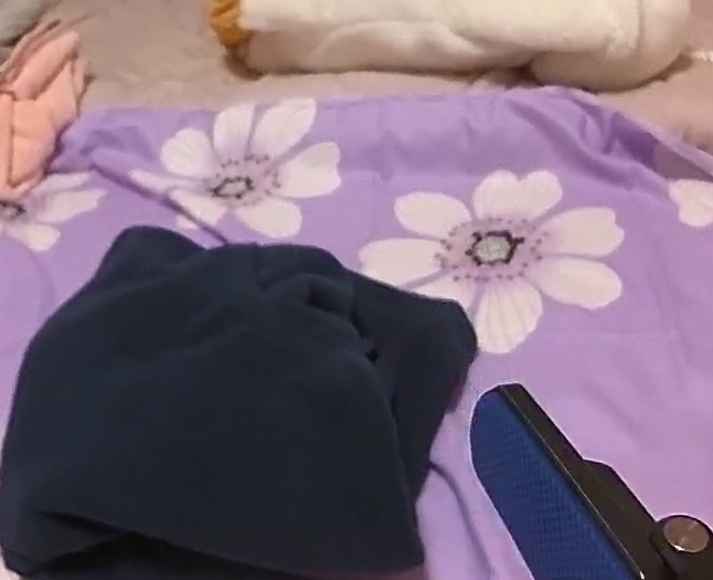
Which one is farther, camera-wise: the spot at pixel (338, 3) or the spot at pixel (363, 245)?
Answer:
the spot at pixel (338, 3)
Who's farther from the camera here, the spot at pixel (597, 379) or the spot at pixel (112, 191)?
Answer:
the spot at pixel (112, 191)
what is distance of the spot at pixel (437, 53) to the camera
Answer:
0.667 metres
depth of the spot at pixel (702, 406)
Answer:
0.407 metres
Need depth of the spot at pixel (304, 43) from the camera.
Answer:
0.725 metres
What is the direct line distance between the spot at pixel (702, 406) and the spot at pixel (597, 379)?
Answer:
0.076 metres
